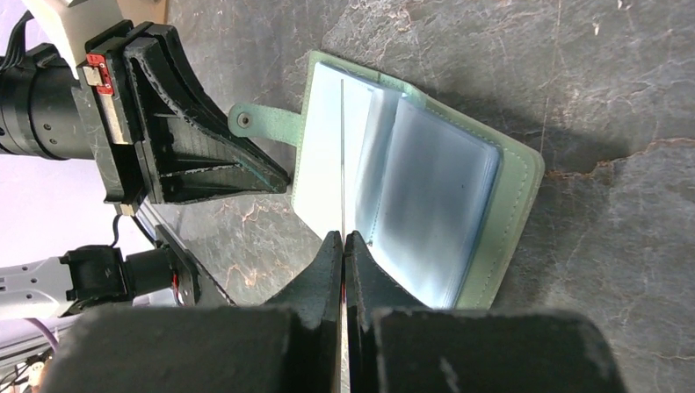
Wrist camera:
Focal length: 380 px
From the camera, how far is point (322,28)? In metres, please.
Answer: 0.212 m
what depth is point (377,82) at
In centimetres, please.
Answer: 18.1 cm
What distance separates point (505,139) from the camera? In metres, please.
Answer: 0.127 m
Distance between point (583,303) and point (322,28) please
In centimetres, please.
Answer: 18.2 cm
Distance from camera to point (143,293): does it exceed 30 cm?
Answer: yes
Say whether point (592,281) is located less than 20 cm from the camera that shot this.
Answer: yes
